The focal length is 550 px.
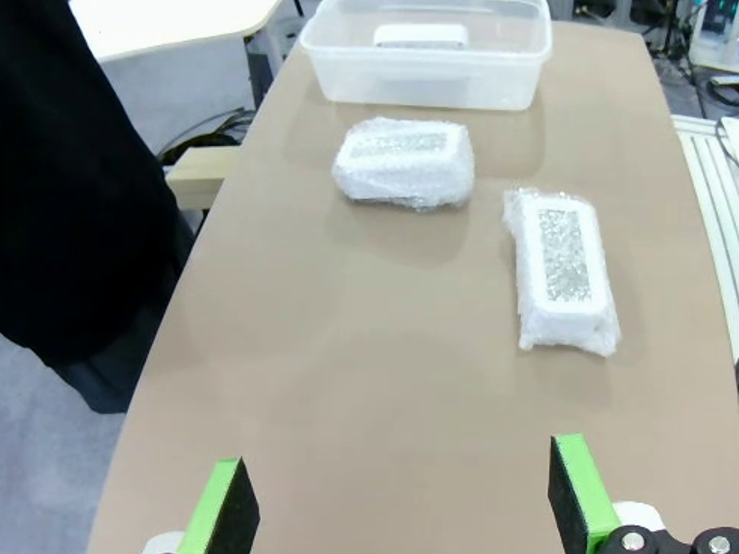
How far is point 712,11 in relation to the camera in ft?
6.624

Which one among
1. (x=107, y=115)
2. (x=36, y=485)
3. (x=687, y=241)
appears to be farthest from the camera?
(x=36, y=485)

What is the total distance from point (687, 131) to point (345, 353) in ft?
2.517

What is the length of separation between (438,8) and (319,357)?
1.884 ft

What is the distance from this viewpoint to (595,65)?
768 millimetres

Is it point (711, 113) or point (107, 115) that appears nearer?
point (107, 115)

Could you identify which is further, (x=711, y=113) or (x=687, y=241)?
(x=711, y=113)

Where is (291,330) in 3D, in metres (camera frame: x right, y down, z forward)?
(-0.078, 0.053, 0.540)

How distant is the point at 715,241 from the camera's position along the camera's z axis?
708 millimetres

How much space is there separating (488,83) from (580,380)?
0.395 metres

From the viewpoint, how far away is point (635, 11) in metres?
2.156

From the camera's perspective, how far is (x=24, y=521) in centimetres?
132.6

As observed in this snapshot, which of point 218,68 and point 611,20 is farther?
point 218,68

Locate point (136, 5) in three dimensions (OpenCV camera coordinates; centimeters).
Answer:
(-56.5, -65.8, 112.8)

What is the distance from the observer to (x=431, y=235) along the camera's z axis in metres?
0.592

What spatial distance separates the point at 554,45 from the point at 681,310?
0.513m

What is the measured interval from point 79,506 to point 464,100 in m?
1.481

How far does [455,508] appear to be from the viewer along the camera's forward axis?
0.419m

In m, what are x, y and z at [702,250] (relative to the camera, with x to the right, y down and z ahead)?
(0.376, -0.034, 0.541)

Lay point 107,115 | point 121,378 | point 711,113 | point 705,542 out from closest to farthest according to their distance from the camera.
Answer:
point 705,542 → point 107,115 → point 121,378 → point 711,113

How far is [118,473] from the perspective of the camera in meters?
0.466

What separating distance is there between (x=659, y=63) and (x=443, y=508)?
2.542m

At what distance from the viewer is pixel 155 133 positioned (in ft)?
7.613
